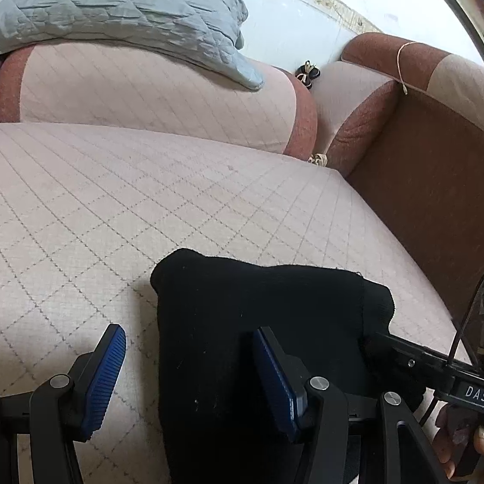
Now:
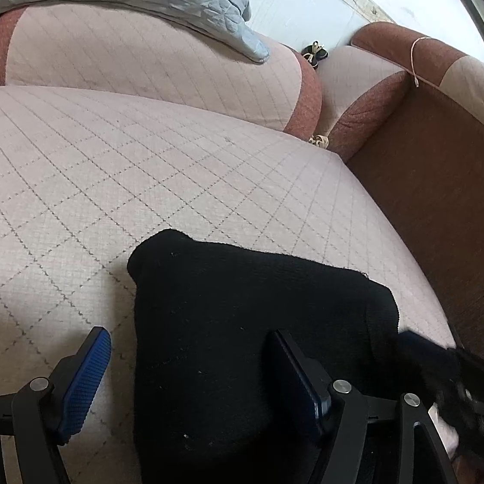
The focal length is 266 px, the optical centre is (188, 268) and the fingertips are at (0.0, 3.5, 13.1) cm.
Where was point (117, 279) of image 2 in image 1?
[140, 294]
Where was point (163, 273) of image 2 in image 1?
[176, 285]
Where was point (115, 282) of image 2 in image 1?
[139, 297]
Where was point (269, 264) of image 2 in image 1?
[268, 271]
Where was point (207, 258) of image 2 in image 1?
[212, 268]
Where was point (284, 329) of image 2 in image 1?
[267, 327]
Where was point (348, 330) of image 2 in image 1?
[343, 328]
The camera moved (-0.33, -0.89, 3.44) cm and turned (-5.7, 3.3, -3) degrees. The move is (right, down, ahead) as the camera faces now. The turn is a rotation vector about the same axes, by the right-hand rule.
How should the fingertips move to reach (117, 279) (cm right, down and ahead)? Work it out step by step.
In image 1: (140, 294)
Lens distortion: small
Without the rotation = (140, 294) rotated by (5.7, -3.3, 3) degrees = (124, 265)
Parallax in y = 265 - 279 = -14 px
Pixels from centre = 265 - 268 = -3 px
Depth = (focal length · move down - pixels from centre · move ahead) / parallax = (266 · (-0.89) - (-3) · 3.44) / (-14) = (-236.74 - (-10.32)) / (-14) = -226.42 / (-14) = 16.2 cm
Right of the camera ≈ -4.5 cm
Down from the camera ≈ 0.7 cm
Offset = (right, down, depth) - fingertips = (-4.5, 0.7, 16.2) - (0.0, 3.5, 13.1) = (-4.5, -2.8, 3.1) cm
Between the fingers? no
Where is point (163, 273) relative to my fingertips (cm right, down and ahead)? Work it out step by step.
In image 1: (176, 285)
Lens distortion: small
Without the rotation = (176, 285) rotated by (5.7, -3.3, 3) degrees = (160, 257)
Parallax in y = 257 - 273 = -16 px
Pixels from centre = 257 - 268 = -11 px
Depth = (focal length · move down - pixels from centre · move ahead) / parallax = (266 · (-0.89) - (-11) · 3.44) / (-16) = (-236.74 - (-37.84)) / (-16) = -198.9 / (-16) = 12.4 cm
Right of the camera = (x - centre x) · depth / focal length = (163 - 188) · 12.4 / 266 = -1.2 cm
Down from the camera = (y - centre y) · depth / focal length = (273 - 268) · 12.4 / 266 = 0.2 cm
Offset = (right, down, depth) - fingertips = (-1.2, 0.2, 12.4) - (0.0, 3.5, 13.1) = (-1.2, -3.3, -0.7) cm
Between the fingers? no
